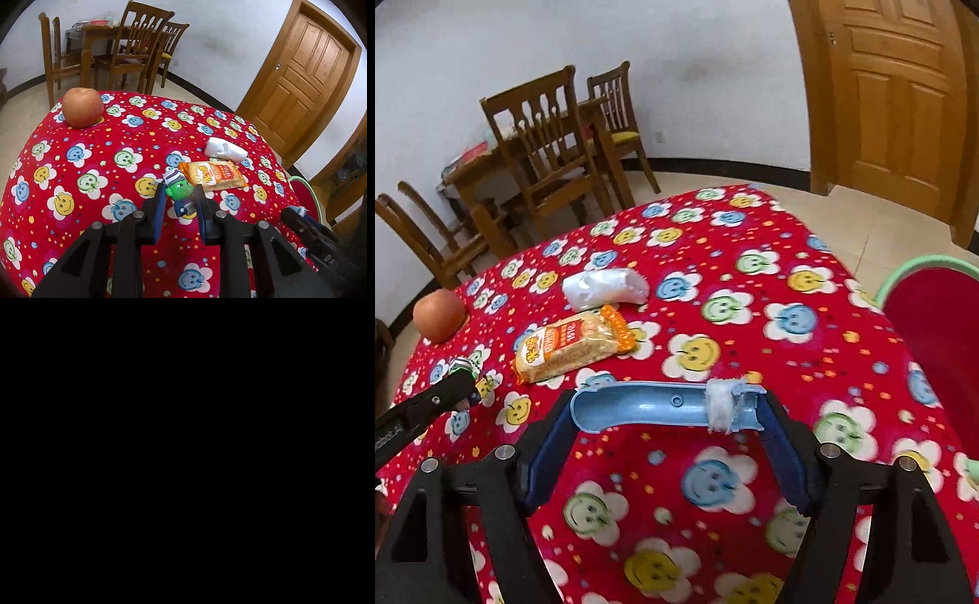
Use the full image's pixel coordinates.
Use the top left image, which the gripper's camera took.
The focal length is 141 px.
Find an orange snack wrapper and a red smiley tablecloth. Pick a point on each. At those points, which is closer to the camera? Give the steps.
Orange snack wrapper: pixel (212, 175), depth: about 17.8 cm
Red smiley tablecloth: pixel (110, 174), depth: about 15.5 cm
Depths: 15.5 < 17.8
Answer: red smiley tablecloth
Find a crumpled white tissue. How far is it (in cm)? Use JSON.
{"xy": [225, 150], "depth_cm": 22.4}
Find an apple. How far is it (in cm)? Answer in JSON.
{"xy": [83, 107], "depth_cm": 16.6}
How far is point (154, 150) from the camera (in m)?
0.207
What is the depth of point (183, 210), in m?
0.112
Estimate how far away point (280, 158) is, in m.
1.550
